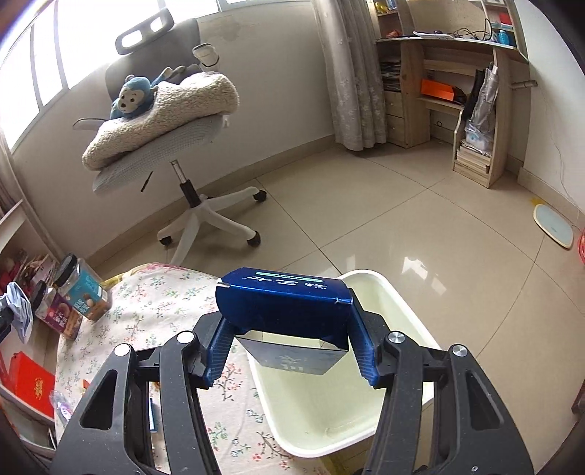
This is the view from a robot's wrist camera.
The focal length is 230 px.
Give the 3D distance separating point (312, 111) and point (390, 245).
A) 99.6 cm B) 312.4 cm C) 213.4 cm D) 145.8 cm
A)
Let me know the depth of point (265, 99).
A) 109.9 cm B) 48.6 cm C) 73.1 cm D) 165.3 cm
A)
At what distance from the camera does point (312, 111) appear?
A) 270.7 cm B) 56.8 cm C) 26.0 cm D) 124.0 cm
D)
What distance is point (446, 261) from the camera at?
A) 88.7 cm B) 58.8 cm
B)
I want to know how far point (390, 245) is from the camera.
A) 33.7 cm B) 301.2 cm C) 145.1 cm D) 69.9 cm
D)
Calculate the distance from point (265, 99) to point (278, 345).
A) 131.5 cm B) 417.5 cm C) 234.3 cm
A)
